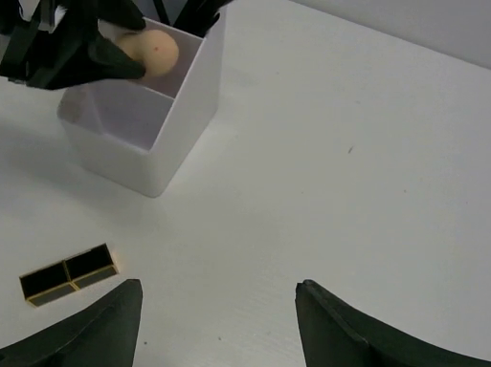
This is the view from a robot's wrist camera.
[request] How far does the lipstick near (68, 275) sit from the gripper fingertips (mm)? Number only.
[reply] 199
